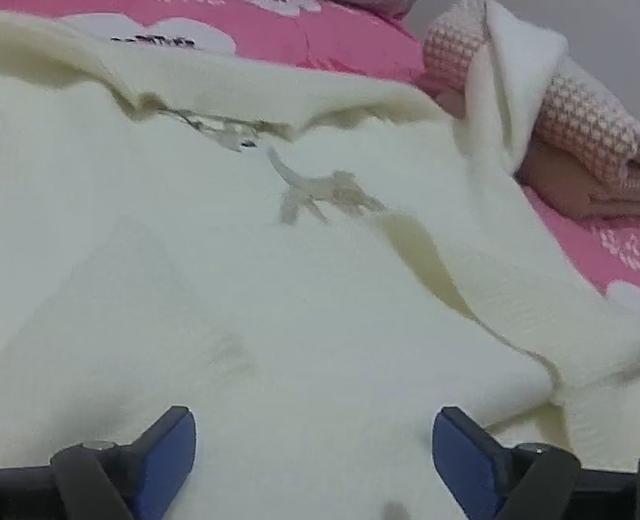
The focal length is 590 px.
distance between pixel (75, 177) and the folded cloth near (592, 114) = 0.48 meters
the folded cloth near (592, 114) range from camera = 0.53 meters
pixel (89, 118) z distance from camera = 0.33 meters
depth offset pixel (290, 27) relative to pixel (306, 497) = 0.55 meters
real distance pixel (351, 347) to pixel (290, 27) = 0.59 meters
